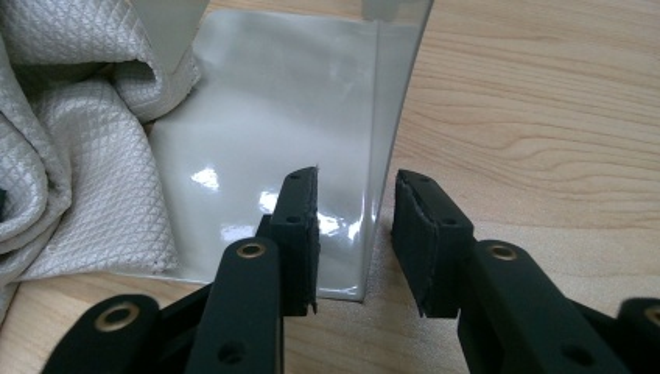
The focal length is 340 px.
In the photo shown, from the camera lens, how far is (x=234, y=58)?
0.155m

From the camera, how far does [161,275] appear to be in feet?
0.345

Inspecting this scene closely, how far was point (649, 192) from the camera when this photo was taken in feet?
0.401

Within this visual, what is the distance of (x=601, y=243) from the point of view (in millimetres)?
112

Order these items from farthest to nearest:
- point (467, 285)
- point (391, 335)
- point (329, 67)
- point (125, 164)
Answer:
point (329, 67)
point (125, 164)
point (391, 335)
point (467, 285)

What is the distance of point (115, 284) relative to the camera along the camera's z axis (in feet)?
0.339

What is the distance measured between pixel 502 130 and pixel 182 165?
0.126m

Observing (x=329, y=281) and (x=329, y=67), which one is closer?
(x=329, y=281)

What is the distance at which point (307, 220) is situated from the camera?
7.5 cm

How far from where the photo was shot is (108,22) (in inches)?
3.98

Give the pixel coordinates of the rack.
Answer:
(379, 156)

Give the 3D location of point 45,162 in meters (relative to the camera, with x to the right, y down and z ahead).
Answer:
(-0.085, -0.007, 0.101)

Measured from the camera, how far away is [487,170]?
0.126 metres

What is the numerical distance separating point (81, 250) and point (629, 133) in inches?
8.17

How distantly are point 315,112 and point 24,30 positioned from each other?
9.3cm

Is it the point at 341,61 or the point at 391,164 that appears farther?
the point at 341,61

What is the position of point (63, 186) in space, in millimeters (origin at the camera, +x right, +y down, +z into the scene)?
(-85, 0, 107)

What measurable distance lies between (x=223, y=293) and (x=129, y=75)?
0.103 meters
